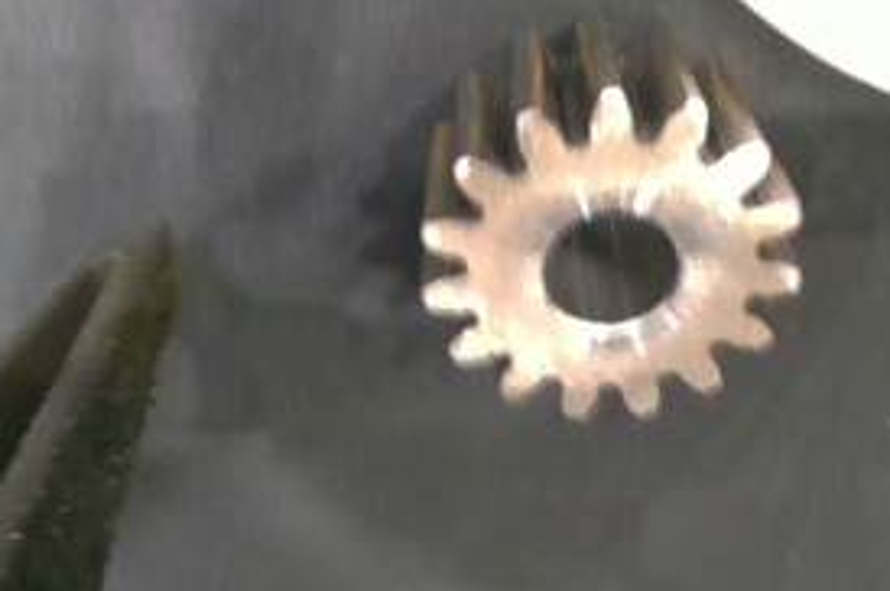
A grasp on the smaller gear at (x=566, y=209) requires a jaw opening of about 3.8 cm.
Relative to the camera, the smaller gear at (x=566, y=209) sits at a depth of 10.8 cm.
